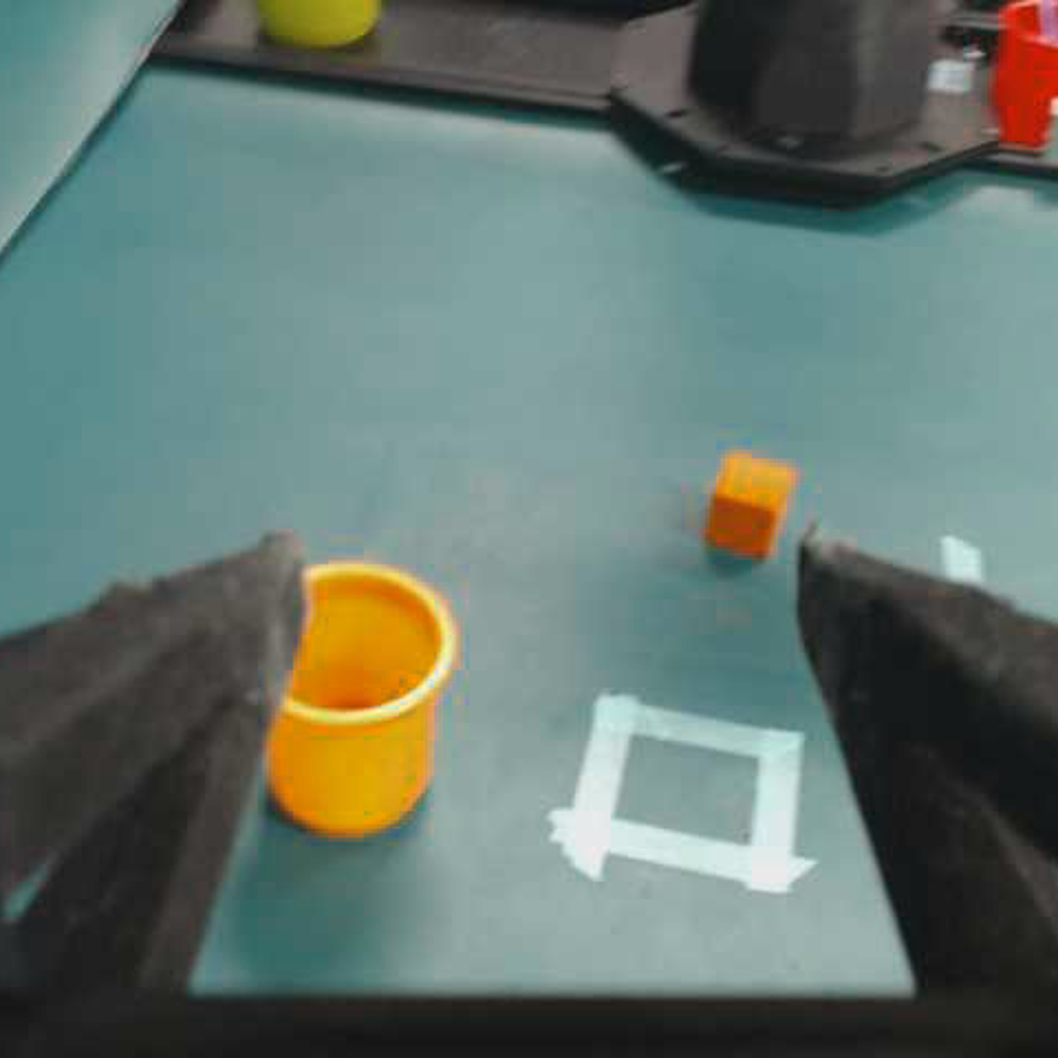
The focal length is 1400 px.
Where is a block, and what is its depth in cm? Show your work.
Position in the image: (750, 503)
Endpoints: (732, 556), (762, 460)
Size in the image = sqrt((762 - 732)^2 + (556 - 460)^2) = 101 px
Actual size: about 3.7 cm
Distance = focal length * actual size / size in the image = 1400 * 3.7 / 101 = 51.3 cm
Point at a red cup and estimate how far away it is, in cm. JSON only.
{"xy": [1052, 62], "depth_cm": 76.1}
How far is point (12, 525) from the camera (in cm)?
50.4
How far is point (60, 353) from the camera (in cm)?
58.1
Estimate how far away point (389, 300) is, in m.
0.62
